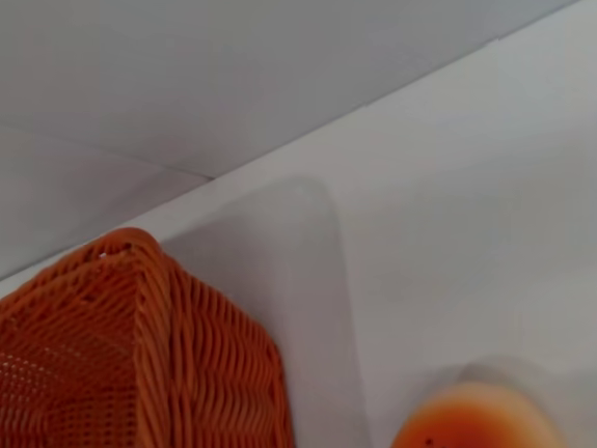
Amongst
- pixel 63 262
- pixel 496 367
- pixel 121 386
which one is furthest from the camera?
pixel 121 386

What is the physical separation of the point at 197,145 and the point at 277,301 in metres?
0.09

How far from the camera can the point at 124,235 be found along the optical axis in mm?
251

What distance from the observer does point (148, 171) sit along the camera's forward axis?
360mm

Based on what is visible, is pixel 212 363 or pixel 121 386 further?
pixel 121 386

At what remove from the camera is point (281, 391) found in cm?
29.0

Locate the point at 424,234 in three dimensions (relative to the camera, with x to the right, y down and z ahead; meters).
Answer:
(0.053, 0.005, 0.266)

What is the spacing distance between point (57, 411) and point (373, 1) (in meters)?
0.34

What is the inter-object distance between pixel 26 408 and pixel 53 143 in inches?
8.14

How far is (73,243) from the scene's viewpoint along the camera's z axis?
0.47 meters

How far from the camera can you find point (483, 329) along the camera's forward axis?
0.782 ft

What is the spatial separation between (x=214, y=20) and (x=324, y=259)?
12.3cm

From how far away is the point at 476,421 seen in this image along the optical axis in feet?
0.70

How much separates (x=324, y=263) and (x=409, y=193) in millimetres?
56

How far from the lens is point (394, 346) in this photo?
0.867 feet

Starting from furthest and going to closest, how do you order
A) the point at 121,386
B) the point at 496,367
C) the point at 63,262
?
the point at 121,386
the point at 63,262
the point at 496,367

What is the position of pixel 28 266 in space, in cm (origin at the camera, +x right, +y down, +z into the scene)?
(-21.6, 3.4, 51.1)

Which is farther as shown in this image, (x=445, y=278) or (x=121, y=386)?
(x=121, y=386)

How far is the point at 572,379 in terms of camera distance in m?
0.21

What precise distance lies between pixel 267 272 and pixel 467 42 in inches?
5.85

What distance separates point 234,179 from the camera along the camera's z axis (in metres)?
0.36

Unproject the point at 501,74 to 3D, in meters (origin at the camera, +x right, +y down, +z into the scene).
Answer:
(0.082, -0.061, 0.256)
